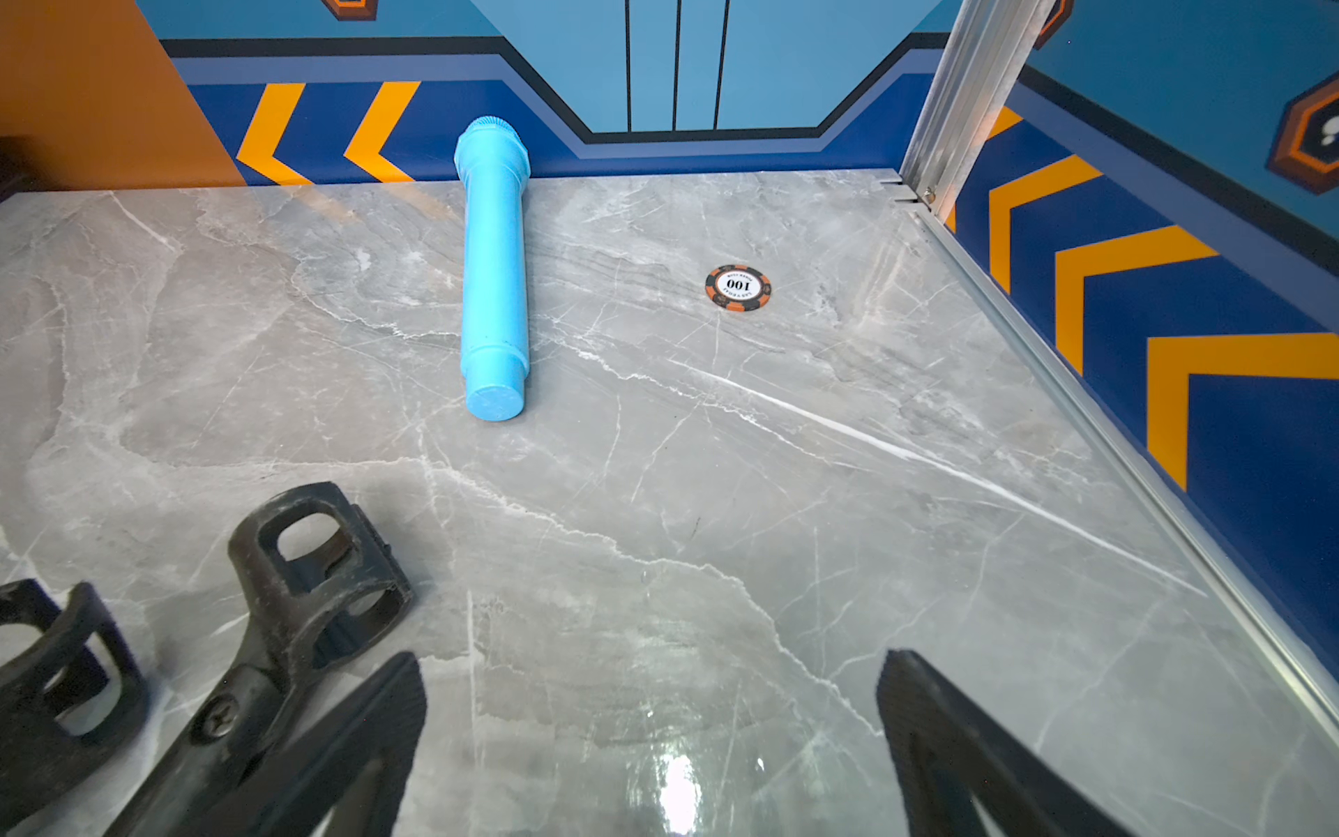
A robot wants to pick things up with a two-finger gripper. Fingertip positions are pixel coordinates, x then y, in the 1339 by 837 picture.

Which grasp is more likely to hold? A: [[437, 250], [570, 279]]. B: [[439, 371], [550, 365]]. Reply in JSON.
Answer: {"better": "A", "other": "off_balance"}

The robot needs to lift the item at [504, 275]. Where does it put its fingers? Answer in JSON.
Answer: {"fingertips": [[455, 271], [546, 264]]}

